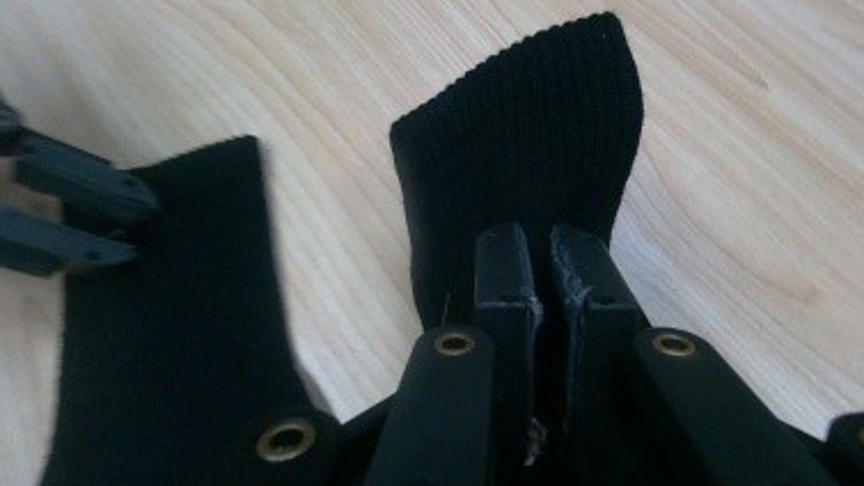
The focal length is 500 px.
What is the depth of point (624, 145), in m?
0.113
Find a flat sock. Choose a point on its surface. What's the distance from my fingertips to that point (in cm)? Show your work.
Where the fingertips would meet: pixel (524, 274), depth ~ 11.2 cm
Flat sock: pixel (173, 289), depth ~ 17.3 cm
Forward = object depth - fingertip depth = 17.3 - 11.2 = 6.1 cm
Right of the fingertips ~ -11.8 cm
Down from the fingertips ~ 0.9 cm
Total distance = sqrt(forward**2 + right**2 + down**2) = sqrt(6.1**2 + (-11.8)**2 + 0.9**2) = 13.3 cm
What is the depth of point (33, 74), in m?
0.217
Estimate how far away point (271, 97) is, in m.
0.211
